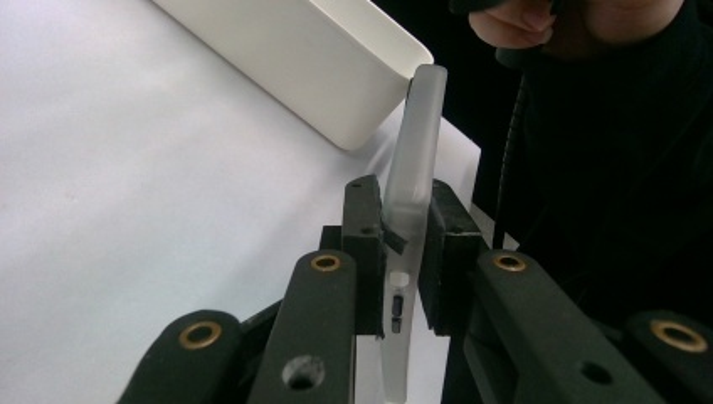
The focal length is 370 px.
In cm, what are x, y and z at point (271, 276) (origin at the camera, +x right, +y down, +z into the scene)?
(-5.1, 4.6, 22.2)

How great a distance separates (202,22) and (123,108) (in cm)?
11.3

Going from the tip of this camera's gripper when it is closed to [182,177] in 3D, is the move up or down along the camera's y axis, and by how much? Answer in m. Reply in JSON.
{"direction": "up", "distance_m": 0.022}

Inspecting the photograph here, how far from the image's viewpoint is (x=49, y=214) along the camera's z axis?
0.177 meters

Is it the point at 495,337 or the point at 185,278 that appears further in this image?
the point at 185,278

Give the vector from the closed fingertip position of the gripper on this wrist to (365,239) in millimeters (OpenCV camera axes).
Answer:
(-8, 2, -33)

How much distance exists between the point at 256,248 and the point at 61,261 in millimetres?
96

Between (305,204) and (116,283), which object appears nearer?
(116,283)

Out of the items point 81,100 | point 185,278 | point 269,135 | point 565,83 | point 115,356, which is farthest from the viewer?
point 269,135

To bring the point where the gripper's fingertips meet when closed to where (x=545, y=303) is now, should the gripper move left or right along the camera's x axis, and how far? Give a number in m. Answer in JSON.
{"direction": "right", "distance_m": 0.021}

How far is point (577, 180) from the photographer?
29.2 centimetres

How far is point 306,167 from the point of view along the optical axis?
29.5 cm

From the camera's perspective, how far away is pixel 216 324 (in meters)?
0.060

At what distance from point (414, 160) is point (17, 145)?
0.702 feet

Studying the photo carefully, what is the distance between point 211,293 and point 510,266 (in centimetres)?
16.9

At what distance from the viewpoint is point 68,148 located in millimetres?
201

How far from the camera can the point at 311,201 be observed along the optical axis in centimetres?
27.7

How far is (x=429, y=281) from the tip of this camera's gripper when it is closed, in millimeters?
31

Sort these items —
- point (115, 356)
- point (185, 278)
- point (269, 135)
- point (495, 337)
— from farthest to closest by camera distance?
point (269, 135) → point (185, 278) → point (115, 356) → point (495, 337)

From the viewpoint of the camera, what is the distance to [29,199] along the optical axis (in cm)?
17.7

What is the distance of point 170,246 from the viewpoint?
0.200m

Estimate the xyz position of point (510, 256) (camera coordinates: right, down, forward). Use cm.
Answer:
(3.2, 1.1, 7.5)

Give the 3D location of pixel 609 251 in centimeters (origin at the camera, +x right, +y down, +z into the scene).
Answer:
(22.1, 4.4, 31.3)

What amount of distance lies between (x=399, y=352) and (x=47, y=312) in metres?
0.154

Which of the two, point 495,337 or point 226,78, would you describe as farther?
point 226,78

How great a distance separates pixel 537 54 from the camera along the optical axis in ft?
0.791

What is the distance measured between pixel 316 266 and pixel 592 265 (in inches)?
13.60
